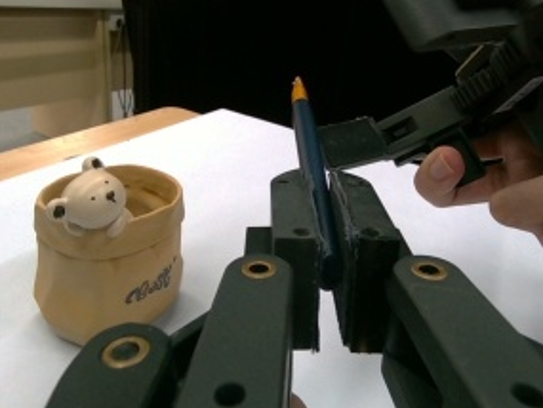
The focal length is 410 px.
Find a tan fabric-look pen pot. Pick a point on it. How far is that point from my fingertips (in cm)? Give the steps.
Where the fingertips would meet: pixel (312, 207), depth ~ 11.2 cm
Tan fabric-look pen pot: pixel (105, 279), depth ~ 20.7 cm
Ahead = object depth - fingertip depth = 20.7 - 11.2 = 9.5 cm
Right of the fingertips ~ -9.5 cm
Down from the fingertips ~ 3.8 cm
Straight-line distance = sqrt(ahead**2 + right**2 + down**2) = sqrt(9.5**2 + (-9.5)**2 + 3.8**2) = 14.0 cm
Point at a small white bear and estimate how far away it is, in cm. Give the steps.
Location: (90, 204)
Opposite edges: (71, 232), (117, 179)
Apparent size = sqrt((117 - 71)**2 + (232 - 179)**2) = 70 px
Actual size ~ 3.3 cm
Depth = focal length * actual size / apparent size = 410 * 3.3 / 70 = 19.3 cm
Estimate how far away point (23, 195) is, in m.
0.36
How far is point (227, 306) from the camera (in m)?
0.07
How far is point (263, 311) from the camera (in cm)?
6.6
